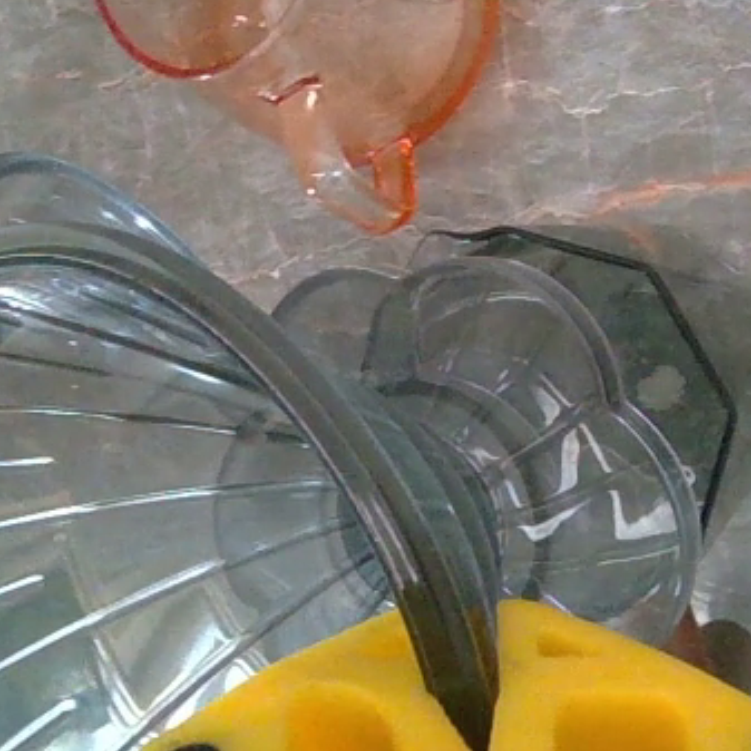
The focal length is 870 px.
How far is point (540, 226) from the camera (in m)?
0.276
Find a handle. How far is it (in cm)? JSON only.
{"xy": [375, 194], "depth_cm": 23.9}
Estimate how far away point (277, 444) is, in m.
0.151
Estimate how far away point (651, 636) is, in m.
0.186
